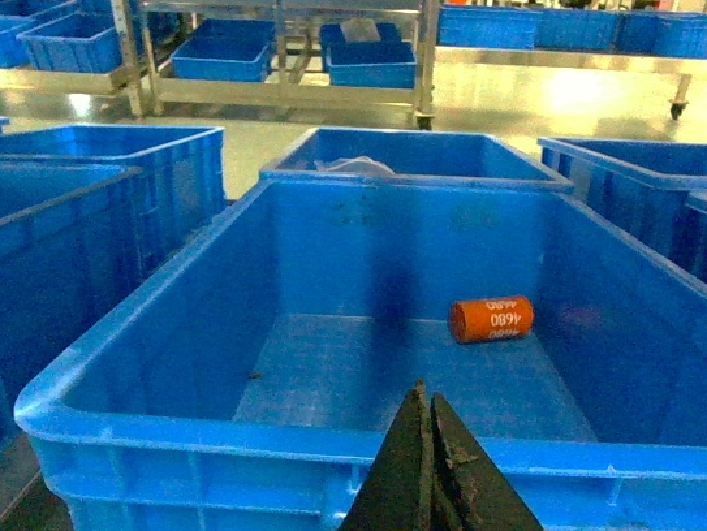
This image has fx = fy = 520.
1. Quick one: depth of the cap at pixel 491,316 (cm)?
Approximately 54.1 centimeters.
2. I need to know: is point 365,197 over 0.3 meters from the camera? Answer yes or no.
yes
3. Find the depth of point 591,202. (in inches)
Approximately 29.9 inches.
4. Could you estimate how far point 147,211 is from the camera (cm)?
Its depth is about 67.4 centimeters.
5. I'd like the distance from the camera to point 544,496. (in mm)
Point 544,496 sits about 168 millimeters away.
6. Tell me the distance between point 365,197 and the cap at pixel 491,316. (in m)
About 0.182 meters.
